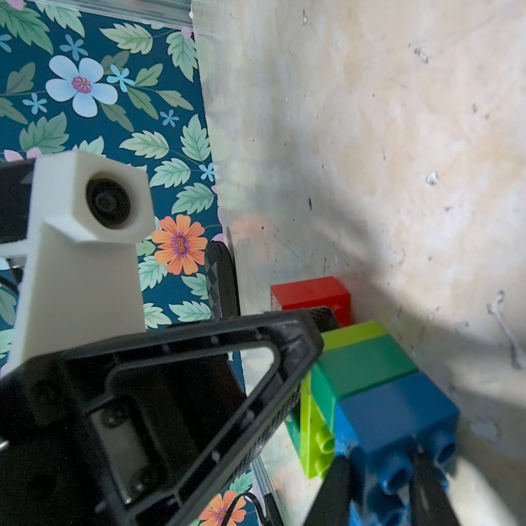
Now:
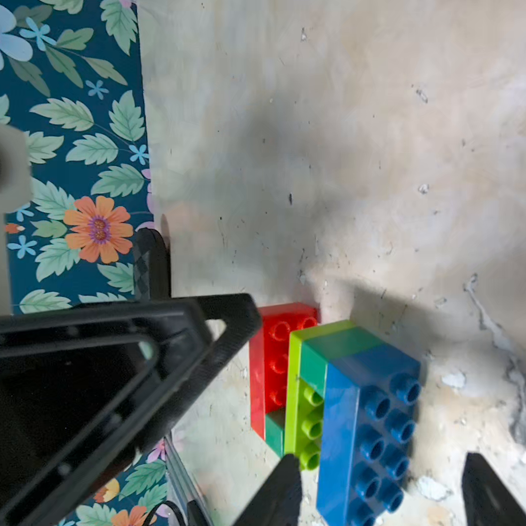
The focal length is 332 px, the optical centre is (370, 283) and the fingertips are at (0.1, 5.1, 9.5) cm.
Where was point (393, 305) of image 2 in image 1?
[410, 326]
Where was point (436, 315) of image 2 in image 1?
[457, 343]
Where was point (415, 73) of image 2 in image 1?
[411, 27]
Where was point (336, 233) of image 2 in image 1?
[350, 239]
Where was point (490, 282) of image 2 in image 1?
[522, 303]
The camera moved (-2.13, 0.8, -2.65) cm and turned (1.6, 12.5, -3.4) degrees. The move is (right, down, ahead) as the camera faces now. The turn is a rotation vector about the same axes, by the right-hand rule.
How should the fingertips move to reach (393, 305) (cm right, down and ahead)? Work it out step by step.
Same point in image 1: (410, 326)
Lens distortion: small
Without the rotation = (410, 326) rotated by (-1.6, -12.5, 3.4) degrees = (334, 336)
Disparity in x = 334 − 393 = -59 px
Pixels from centre = 334 − 370 = -36 px
Depth = (focal length × move right − pixels from centre × move ahead) / disparity = (332 × (-2.13) − (-36) × (-2.65)) / (-59) = (-707.16 − 95.4) / (-59) = -802.56 / (-59) = 13.6 cm
Right of the camera = (x − centre x) × depth / focal length = (393 − 370) × 13.6 / 332 = 0.9 cm
Down from the camera = (y − centre y) × depth / focal length = (305 − 283) × 13.6 / 332 = 0.9 cm
Offset = (right, down, depth) − fingertips = (0.9, 0.9, 13.6) − (0.1, 5.1, 9.5) = (0.8, -4.2, 4.1) cm
Between the fingers? no
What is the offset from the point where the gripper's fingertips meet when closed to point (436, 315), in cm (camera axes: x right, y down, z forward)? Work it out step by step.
Same point in image 1: (457, 343)
Lens distortion: small
Without the rotation = (457, 343) rotated by (-1.6, -12.5, 3.4) degrees = (379, 353)
Disparity in x = 379 − 436 = -57 px
Pixels from centre = 379 − 370 = 9 px
Depth = (focal length × move right − pixels from centre × move ahead) / disparity = (332 × (-2.13) − 9 × (-2.65)) / (-57) = (-707.16 − (-23.85)) / (-57) = -683.31 / (-57) = 12.0 cm
Right of the camera = (x − centre x) × depth / focal length = (436 − 370) × 12.0 / 332 = 2.4 cm
Down from the camera = (y − centre y) × depth / focal length = (315 − 283) × 12.0 / 332 = 1.2 cm
Offset = (right, down, depth) − fingertips = (2.4, 1.2, 12.0) − (0.1, 5.1, 9.5) = (2.3, -3.9, 2.5) cm
Between the fingers? no
